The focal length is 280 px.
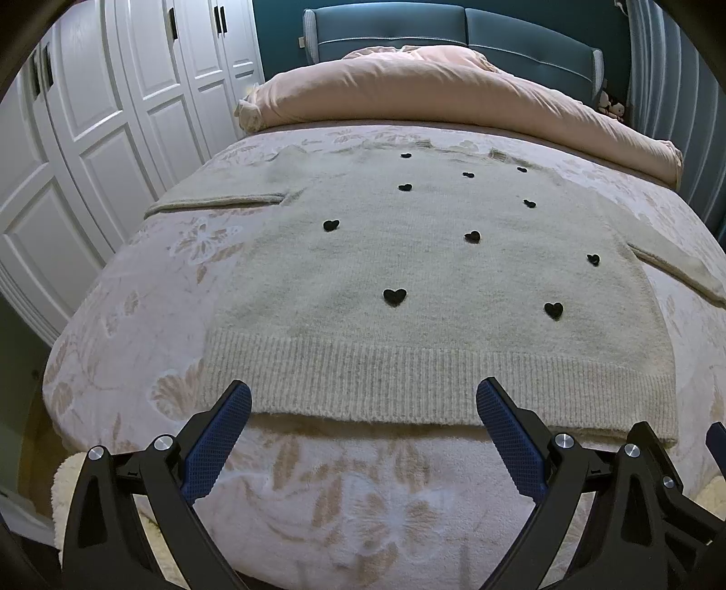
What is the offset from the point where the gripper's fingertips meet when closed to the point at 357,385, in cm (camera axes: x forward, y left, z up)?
(6.6, 0.5, -2.4)

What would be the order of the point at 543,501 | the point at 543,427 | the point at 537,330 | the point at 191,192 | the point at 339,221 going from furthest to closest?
the point at 191,192
the point at 339,221
the point at 537,330
the point at 543,427
the point at 543,501

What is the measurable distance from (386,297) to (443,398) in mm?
104

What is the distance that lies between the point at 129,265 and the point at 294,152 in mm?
357

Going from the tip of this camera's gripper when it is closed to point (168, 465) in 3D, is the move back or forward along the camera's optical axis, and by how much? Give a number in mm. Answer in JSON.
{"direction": "back", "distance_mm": 77}

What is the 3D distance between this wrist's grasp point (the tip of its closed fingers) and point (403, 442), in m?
0.079

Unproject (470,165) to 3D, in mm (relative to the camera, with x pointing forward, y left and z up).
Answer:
(438, -193, 252)

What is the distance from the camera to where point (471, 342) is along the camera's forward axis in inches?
8.53

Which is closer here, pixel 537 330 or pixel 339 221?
pixel 537 330

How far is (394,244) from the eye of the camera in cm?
30.0

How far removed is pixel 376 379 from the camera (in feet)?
0.656

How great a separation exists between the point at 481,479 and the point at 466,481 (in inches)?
0.41

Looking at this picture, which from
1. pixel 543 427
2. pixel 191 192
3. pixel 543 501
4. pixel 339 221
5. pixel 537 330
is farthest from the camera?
pixel 191 192

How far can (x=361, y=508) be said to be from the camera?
0.147 meters

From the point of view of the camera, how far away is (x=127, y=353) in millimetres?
228

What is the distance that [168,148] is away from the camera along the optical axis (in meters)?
0.939

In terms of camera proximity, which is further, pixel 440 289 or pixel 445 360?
pixel 440 289

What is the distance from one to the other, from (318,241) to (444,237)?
0.143m

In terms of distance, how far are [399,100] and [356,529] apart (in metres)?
0.871

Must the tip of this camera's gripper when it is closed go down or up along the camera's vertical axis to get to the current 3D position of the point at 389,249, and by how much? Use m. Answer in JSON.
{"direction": "up", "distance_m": 0.094}

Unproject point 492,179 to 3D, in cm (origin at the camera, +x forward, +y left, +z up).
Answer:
(40.1, -21.4, 20.9)

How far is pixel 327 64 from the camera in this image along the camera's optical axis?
0.627m

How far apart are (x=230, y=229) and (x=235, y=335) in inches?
7.81

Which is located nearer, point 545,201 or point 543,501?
point 543,501

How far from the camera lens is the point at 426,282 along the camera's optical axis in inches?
10.28

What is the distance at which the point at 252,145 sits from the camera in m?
0.605

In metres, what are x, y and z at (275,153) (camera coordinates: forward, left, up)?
(0.546, 0.200, 0.342)
